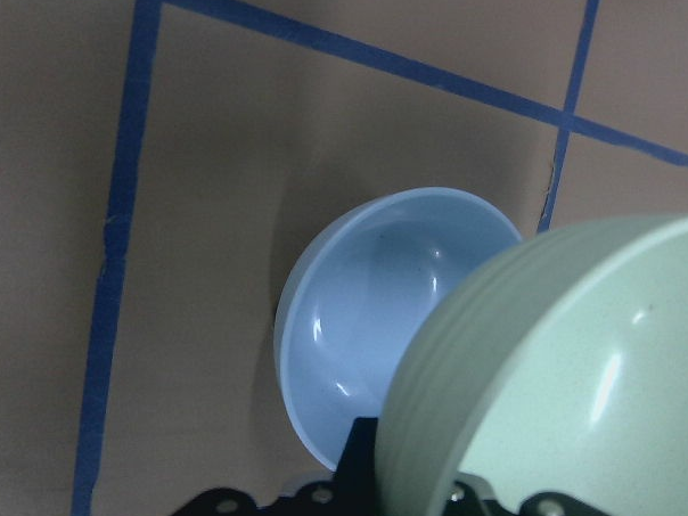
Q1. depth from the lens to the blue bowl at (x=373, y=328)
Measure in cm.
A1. about 27.8 centimetres

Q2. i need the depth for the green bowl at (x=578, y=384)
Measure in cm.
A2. about 16.0 centimetres

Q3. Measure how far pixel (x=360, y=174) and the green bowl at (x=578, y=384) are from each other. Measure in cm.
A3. about 14.7 centimetres

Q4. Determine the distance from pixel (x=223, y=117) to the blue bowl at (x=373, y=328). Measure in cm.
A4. about 12.8 centimetres

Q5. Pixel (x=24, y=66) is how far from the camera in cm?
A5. about 19.7 centimetres

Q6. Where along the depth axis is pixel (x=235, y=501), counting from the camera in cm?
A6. about 11.0 centimetres

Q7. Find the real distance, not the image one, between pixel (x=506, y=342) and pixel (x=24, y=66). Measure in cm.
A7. about 19.9 centimetres

